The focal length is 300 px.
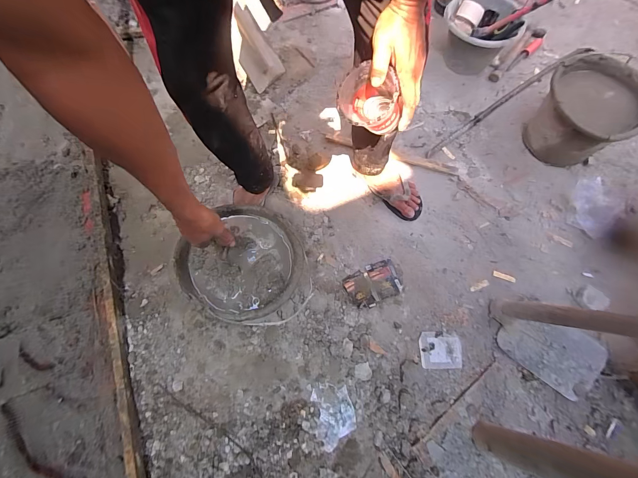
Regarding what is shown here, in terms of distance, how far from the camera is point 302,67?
1.160 metres

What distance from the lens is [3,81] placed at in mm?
966

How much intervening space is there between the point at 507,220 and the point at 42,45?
40.76 inches

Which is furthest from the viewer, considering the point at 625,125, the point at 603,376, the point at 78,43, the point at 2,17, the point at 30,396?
the point at 625,125

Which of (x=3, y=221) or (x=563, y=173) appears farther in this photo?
(x=563, y=173)

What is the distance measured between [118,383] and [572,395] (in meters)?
1.036

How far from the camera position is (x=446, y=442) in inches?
27.59

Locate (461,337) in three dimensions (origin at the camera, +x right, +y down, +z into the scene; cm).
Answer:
(37.2, 25.7, 79.4)

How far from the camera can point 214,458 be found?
656mm

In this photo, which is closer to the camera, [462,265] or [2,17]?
[2,17]

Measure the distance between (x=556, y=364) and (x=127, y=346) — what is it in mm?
1040

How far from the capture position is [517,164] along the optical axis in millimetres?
989

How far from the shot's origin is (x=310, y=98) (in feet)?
3.631

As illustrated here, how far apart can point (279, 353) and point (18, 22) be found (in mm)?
705

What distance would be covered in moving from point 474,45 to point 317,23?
61.3 centimetres

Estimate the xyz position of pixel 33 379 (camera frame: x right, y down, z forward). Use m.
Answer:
(-0.642, 0.316, 0.683)

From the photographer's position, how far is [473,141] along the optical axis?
3.317 feet

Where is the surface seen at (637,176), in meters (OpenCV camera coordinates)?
(0.985, -0.192, 0.940)

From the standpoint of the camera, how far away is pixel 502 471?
684mm

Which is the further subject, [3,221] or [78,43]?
[3,221]

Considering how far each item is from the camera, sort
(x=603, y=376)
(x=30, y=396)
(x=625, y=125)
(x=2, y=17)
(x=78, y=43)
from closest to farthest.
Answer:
(x=2, y=17)
(x=78, y=43)
(x=30, y=396)
(x=603, y=376)
(x=625, y=125)

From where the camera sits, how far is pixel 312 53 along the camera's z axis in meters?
1.192

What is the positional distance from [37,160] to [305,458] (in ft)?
3.678
